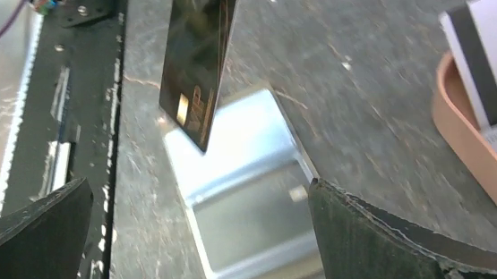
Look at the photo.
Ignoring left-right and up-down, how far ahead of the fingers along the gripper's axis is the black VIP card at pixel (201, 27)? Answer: 2.4in
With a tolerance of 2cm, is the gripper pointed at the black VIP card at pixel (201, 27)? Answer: no
